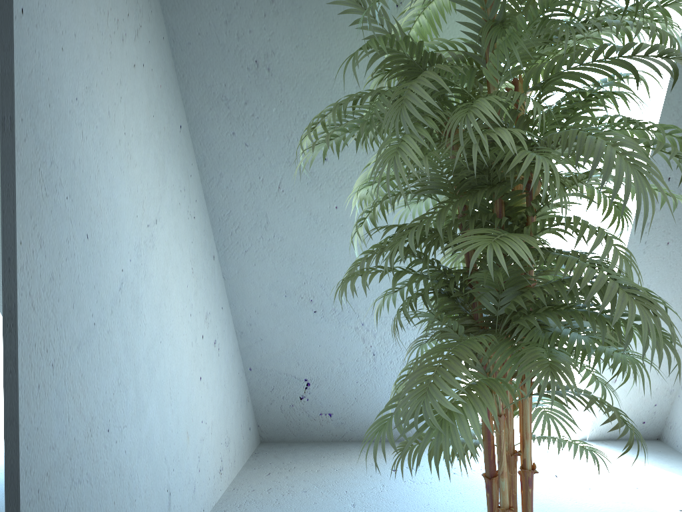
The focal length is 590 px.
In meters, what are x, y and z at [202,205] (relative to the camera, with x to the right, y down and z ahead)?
(-0.57, -0.21, 2.44)

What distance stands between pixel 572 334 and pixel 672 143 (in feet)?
1.82

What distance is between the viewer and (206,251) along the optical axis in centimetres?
249

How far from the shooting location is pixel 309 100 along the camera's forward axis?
7.27 ft

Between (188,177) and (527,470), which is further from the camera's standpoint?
(188,177)

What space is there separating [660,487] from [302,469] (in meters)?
1.62

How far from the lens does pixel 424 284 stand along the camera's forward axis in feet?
5.20

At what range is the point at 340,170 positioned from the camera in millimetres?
2379

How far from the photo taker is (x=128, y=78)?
177 centimetres

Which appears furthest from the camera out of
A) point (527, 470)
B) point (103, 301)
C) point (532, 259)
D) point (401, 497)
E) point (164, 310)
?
point (401, 497)

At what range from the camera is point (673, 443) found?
3083 mm

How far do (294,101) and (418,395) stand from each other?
1.43m

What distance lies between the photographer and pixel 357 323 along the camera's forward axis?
9.35 ft

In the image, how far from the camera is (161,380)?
6.41 ft

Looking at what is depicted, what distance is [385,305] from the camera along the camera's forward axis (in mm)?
2775

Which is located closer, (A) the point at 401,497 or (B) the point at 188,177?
(B) the point at 188,177

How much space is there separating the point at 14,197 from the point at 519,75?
1.26m

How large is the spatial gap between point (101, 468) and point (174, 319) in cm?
65

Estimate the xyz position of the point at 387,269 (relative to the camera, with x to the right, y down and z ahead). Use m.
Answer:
(0.12, 0.03, 1.48)

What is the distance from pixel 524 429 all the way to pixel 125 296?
114 cm

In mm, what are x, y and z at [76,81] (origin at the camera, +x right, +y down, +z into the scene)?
(-655, -431, 1461)

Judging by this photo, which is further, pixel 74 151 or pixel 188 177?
pixel 188 177

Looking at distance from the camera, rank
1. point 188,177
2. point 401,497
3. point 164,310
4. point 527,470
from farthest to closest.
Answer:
point 401,497 → point 188,177 → point 164,310 → point 527,470
